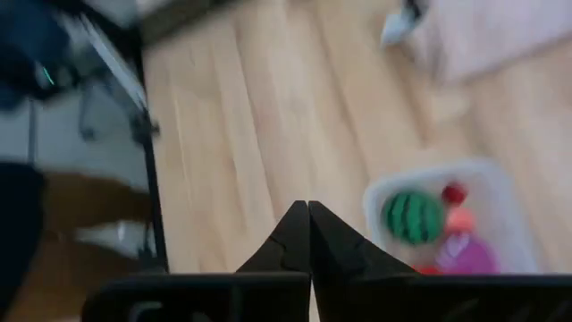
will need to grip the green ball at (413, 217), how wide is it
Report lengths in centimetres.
~6.0 cm
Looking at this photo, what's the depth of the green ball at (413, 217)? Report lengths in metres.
~0.277 m
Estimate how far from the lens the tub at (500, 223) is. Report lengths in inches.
~11.8 in
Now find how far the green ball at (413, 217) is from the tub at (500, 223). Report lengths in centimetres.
~10.6 cm
